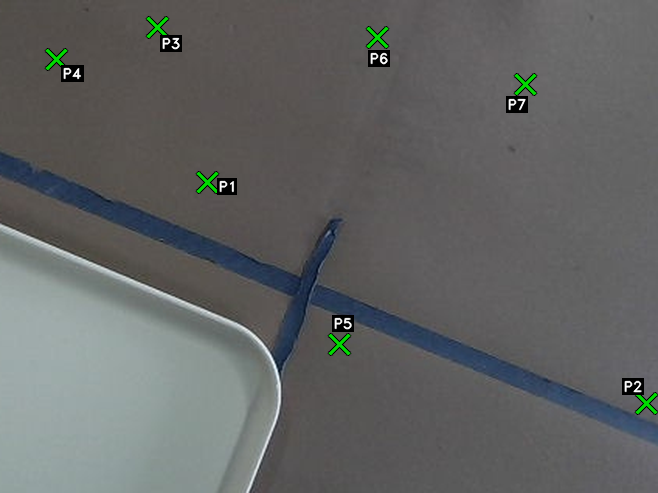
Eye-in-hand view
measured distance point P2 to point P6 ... 9 inches
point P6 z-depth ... 15 inches
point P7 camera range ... 15 inches
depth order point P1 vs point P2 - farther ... point P2
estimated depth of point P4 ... 13 inches
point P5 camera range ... 14 inches
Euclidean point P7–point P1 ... 7 inches
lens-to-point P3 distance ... 13 inches
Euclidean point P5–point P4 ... 7 inches
